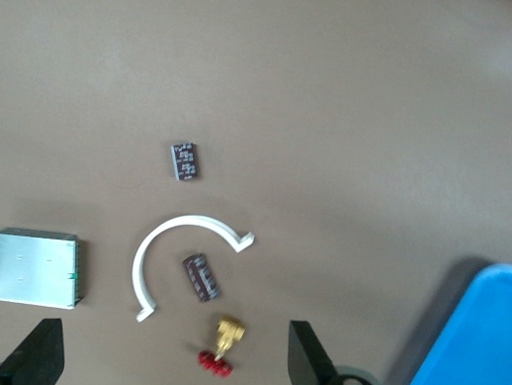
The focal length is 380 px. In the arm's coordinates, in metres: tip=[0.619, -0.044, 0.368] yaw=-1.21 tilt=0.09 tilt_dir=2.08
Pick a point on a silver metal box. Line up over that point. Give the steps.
Silver metal box: at (31, 263)
Going straight down, the gripper lands at: (217, 213)
Error right in the image ~ -0.257 m
Error up in the image ~ -0.062 m
Image right, in the arm's axes = (cos(yaw), sin(yaw)) = (cos(-1.21), sin(-1.21)) = (0.353, -0.936)
Image up, in the arm's axes = (-sin(yaw), cos(yaw)) = (0.936, 0.353)
Move = error right * image right + error up * image up = -0.257 * (0.353, -0.936) + (-0.062) * (0.936, 0.353) = (-0.149, 0.219) m
Goal = tip + move = (0.619, -0.044) + (-0.149, 0.219) = (0.470, 0.175) m
Distance to move = sqrt((-0.149)**2 + 0.219**2) = 0.265 m
Lined up before moving (within 0.02 m)? 0.265 >= 0.02, so no
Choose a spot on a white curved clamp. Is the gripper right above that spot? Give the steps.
White curved clamp: at (239, 241)
Going straight down, the gripper lands at: (217, 213)
Error right in the image ~ 0.030 m
Error up in the image ~ -0.036 m
Image right, in the arm's axes = (cos(yaw), sin(yaw)) = (cos(-1.21), sin(-1.21)) = (0.353, -0.936)
Image up, in the arm's axes = (-sin(yaw), cos(yaw)) = (0.936, 0.353)
Move = error right * image right + error up * image up = 0.030 * (0.353, -0.936) + (-0.036) * (0.936, 0.353) = (-0.023, -0.041) m
Goal = tip + move = (0.619, -0.044) + (-0.023, -0.041) = (0.596, -0.085) m
Distance to move = sqrt((-0.023)**2 + (-0.041)**2) = 0.047 m
Lined up (within 0.02 m)? 0.047 >= 0.02, so no
